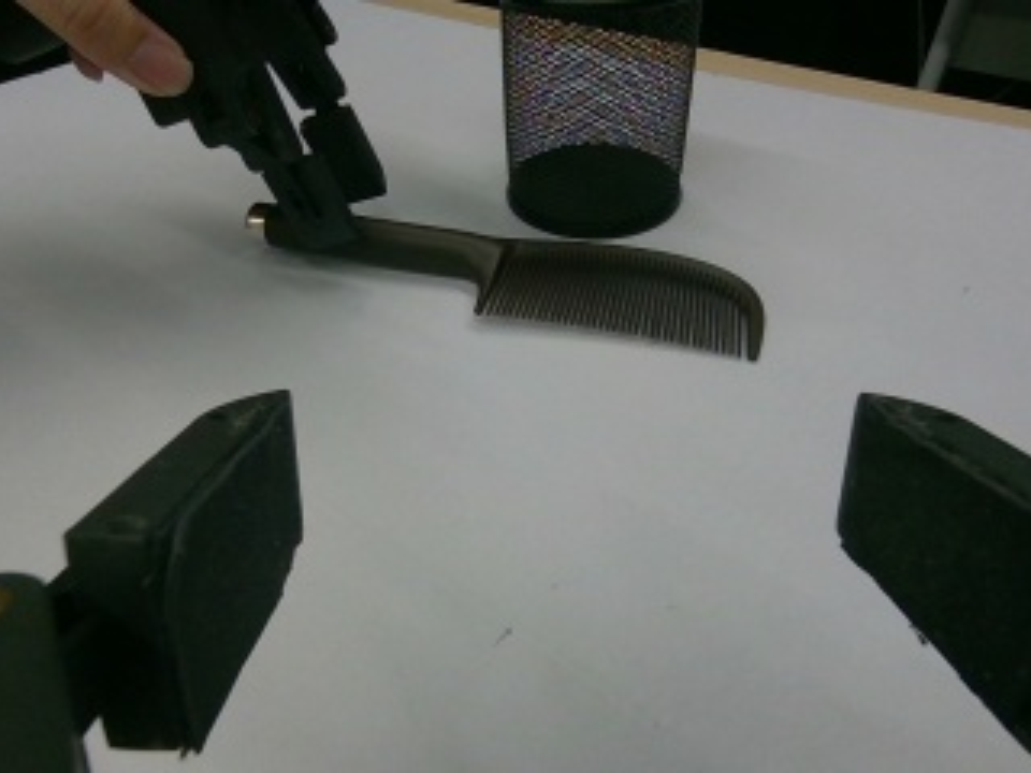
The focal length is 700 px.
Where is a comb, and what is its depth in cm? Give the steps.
Pixel: (610, 288)
Edges: (344, 245), (760, 315)
Size in pixels = sqrt((760 - 344)^2 + (315 - 245)^2) = 422 px
True size ≈ 17.0 cm
Distance = focal length * true size / size in pixels = 700 * 17.0 / 422 = 28.2 cm
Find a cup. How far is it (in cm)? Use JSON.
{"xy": [597, 53], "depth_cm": 25.5}
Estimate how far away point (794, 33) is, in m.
1.780
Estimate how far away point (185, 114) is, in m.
0.230
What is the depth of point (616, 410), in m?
0.235
